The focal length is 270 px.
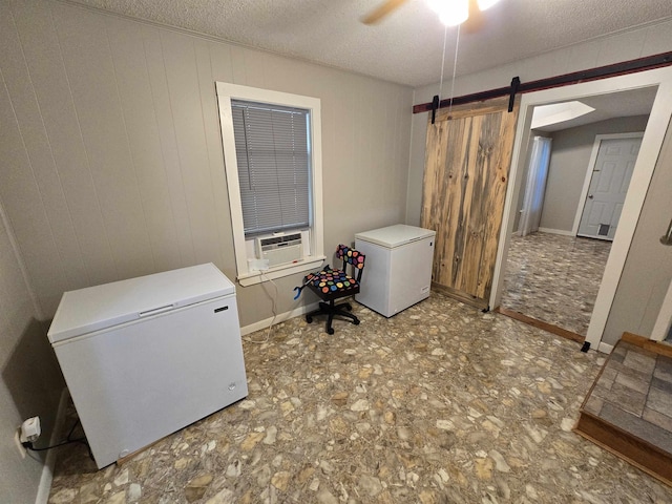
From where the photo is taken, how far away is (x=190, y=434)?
156 cm

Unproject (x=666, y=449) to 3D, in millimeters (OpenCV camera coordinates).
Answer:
(1578, 946, 1294)

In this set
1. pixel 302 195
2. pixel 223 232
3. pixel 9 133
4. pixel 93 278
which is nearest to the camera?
pixel 9 133

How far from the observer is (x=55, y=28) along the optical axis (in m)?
1.40

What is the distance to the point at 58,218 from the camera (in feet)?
5.15

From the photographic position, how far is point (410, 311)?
285cm

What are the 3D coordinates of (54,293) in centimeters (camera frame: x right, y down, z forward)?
(-170, 25, 164)

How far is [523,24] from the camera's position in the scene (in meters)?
1.69

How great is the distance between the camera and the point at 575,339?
2318mm

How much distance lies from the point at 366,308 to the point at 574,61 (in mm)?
2653

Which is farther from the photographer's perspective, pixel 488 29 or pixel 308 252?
pixel 308 252

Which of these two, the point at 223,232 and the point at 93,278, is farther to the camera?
the point at 223,232

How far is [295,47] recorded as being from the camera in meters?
1.99

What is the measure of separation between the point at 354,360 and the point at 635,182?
2.36 metres

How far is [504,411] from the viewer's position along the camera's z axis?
1676 millimetres

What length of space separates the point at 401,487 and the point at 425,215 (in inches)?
102

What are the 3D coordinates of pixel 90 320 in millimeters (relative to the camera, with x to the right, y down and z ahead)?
(-1111, 312, 1227)

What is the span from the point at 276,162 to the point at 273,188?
22 cm

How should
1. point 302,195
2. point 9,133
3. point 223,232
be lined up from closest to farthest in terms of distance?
point 9,133 → point 223,232 → point 302,195

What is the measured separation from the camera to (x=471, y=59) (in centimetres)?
225

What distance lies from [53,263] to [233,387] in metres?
1.30

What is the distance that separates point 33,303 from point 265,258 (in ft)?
4.66

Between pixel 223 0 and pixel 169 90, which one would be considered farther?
pixel 169 90
